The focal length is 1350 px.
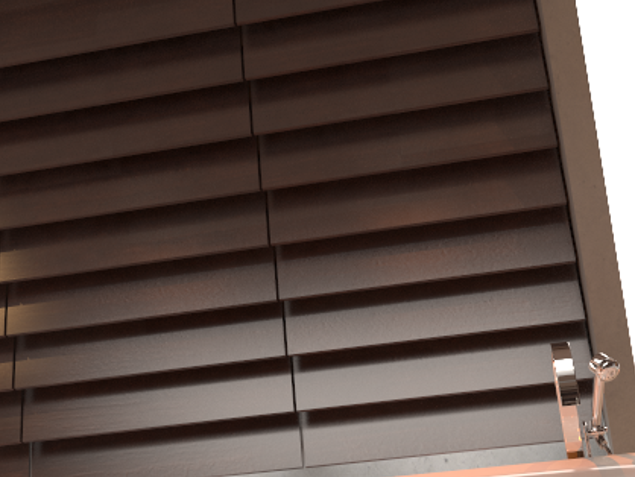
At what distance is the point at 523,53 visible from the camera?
451 centimetres

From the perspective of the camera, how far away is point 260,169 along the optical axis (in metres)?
4.71

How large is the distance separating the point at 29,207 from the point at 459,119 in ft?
4.99

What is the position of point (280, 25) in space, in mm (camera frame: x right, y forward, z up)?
(-127, 4608, 733)

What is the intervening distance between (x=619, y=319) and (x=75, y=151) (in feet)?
6.17

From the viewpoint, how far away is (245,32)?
4623 millimetres

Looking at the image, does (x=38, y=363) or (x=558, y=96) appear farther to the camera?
(x=38, y=363)

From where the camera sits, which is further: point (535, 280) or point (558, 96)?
point (535, 280)

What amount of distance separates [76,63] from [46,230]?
1.99ft

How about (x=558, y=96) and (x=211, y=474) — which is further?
(x=211, y=474)

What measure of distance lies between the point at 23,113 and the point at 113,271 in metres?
0.64

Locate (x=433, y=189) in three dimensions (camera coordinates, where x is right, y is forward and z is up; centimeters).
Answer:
(38, 456, 17)

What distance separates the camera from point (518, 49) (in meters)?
4.51

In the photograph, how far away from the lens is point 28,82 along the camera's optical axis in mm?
4694

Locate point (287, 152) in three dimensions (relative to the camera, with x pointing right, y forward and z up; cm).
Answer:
(-10, 461, 29)

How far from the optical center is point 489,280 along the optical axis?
15.1 ft

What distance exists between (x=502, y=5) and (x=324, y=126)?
713 millimetres

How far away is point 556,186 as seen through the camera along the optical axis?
449 centimetres

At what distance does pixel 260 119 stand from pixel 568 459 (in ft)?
6.35

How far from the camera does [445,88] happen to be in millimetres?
4500

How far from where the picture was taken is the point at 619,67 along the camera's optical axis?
477 centimetres
